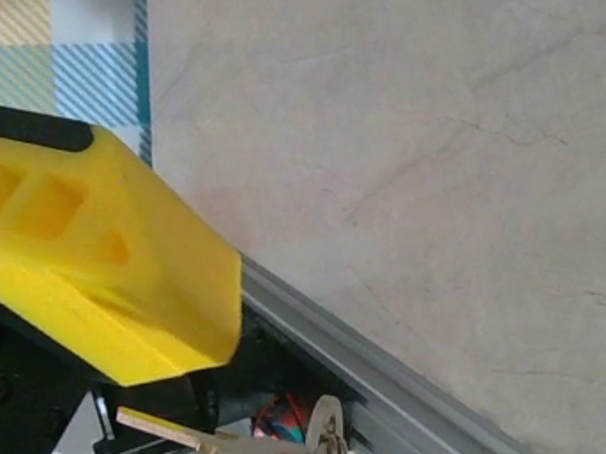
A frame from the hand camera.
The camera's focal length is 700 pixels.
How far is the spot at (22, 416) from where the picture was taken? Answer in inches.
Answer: ~5.7 inches
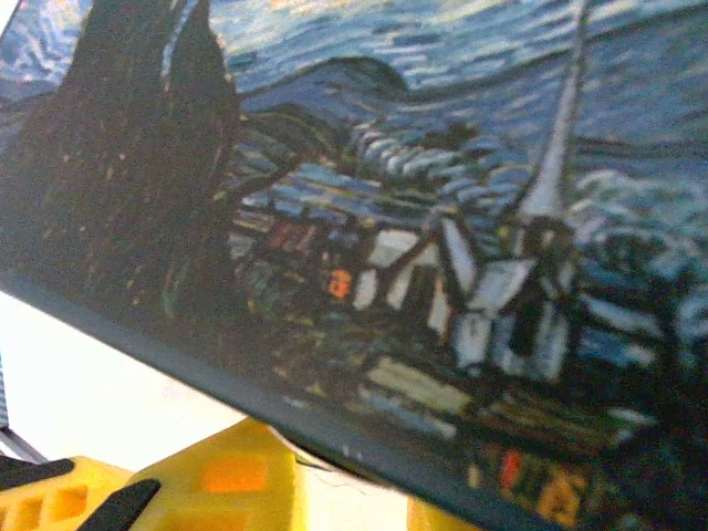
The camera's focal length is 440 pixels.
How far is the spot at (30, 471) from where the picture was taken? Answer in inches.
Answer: ~5.9 inches
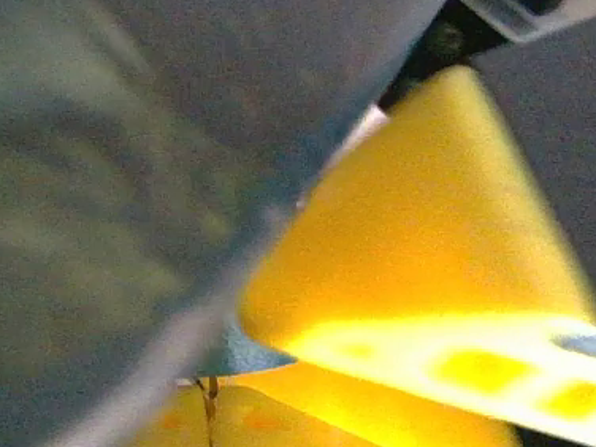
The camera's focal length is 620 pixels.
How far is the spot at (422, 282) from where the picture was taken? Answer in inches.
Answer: ~2.7 inches
